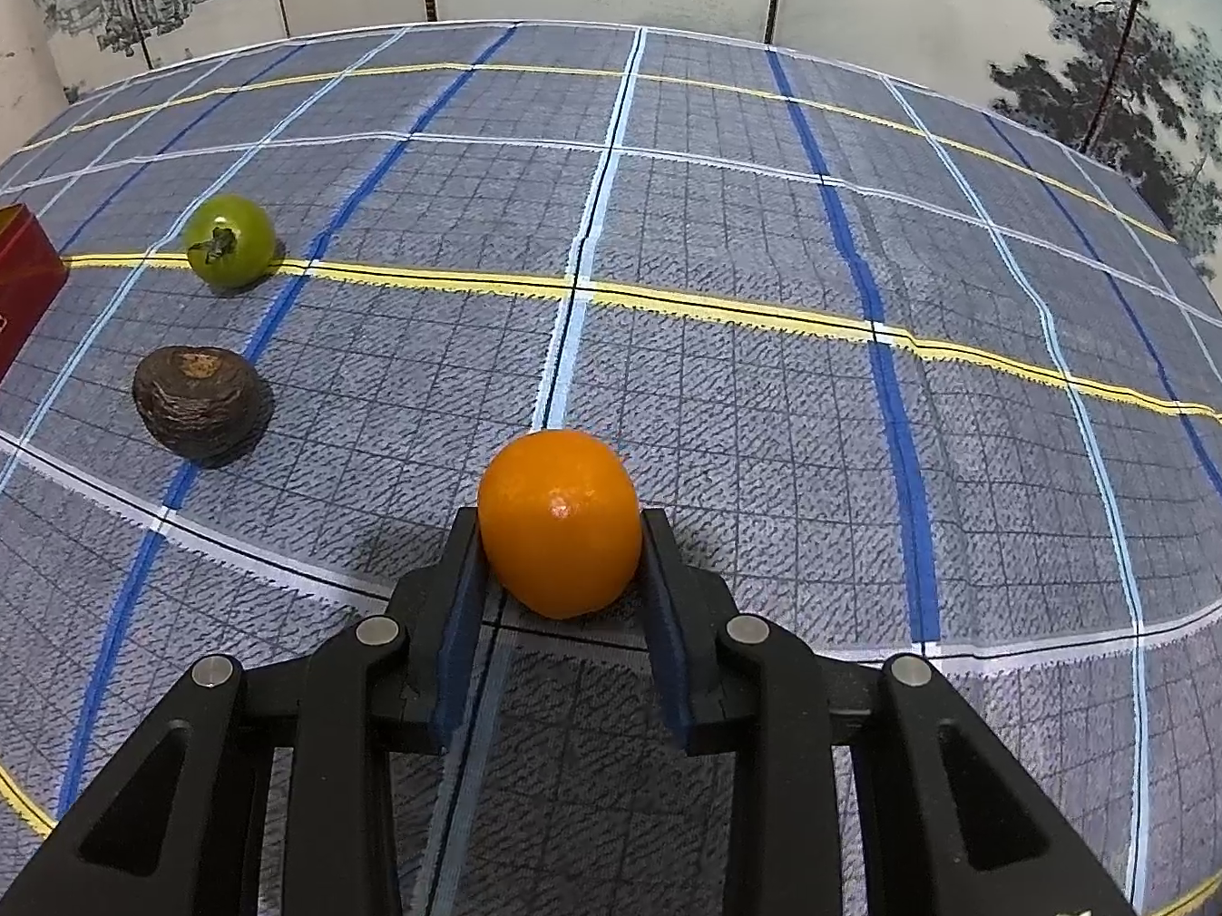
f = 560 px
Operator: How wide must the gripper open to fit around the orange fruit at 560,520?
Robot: 3.1 cm.
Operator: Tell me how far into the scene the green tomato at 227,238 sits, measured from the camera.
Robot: 17.3 cm.
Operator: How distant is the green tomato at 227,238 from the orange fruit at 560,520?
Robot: 16.1 cm.
